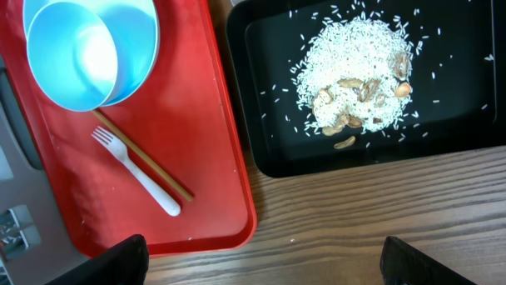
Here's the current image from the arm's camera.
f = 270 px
[request] sideways and vertical correction to aim the gripper at the black tray near [481, 24]?
[reply] 214 millimetres to the right; 74 millimetres up
[request] The white fork near [102, 136] right of the gripper?
[reply] nope
[request] Please say if the red tray near [175, 117] is on the left or right of the tool.
[reply] left
[request] Tell me the along-axis distance from the gripper's tips to the red tray near [175, 117].
[reply] around 260 millimetres
